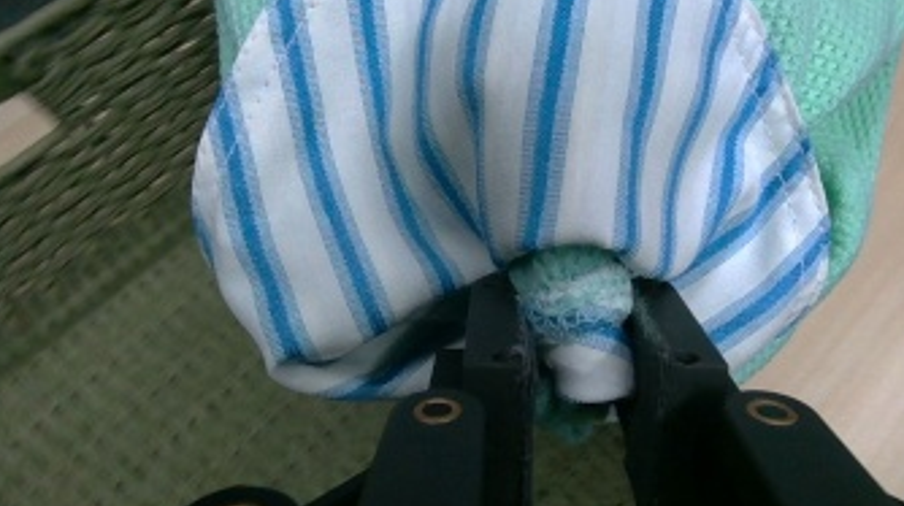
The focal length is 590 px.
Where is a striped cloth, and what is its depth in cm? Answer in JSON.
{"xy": [485, 109], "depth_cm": 8.4}
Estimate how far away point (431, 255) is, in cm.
10.2
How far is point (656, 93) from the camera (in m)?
0.084
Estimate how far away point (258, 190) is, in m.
0.096
